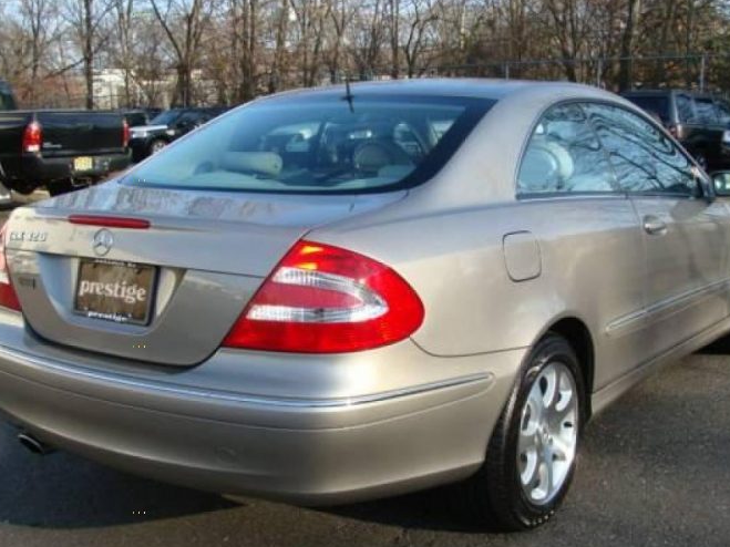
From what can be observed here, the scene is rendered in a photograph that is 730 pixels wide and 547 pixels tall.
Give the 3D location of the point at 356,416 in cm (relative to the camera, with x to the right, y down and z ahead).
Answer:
(-3, 40, 263)

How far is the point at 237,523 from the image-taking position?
339 centimetres

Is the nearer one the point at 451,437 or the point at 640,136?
the point at 451,437

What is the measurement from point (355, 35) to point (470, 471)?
33.9m

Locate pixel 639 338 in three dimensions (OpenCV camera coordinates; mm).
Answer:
(1163, 275, 3972)

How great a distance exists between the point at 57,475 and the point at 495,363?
6.41 feet

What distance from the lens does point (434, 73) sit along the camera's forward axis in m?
31.2

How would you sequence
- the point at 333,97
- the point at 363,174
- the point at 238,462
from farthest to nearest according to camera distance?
the point at 333,97
the point at 363,174
the point at 238,462

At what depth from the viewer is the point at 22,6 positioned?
4562cm

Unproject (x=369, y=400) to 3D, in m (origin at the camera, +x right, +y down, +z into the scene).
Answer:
(0.01, 0.36, 2.66)

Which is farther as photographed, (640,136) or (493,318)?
(640,136)

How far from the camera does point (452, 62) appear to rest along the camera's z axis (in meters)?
32.2

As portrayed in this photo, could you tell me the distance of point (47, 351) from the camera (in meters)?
3.11

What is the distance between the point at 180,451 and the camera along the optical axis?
277cm

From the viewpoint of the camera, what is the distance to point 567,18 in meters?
29.7

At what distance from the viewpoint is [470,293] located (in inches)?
116

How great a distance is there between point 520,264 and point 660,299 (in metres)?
1.26

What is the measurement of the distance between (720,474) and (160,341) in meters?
2.36

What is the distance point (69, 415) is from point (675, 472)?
239cm

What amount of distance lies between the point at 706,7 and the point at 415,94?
2852 centimetres

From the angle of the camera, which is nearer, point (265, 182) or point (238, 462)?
point (238, 462)

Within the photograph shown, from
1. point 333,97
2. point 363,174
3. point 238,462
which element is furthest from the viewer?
point 333,97

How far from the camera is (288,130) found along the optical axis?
12.4ft
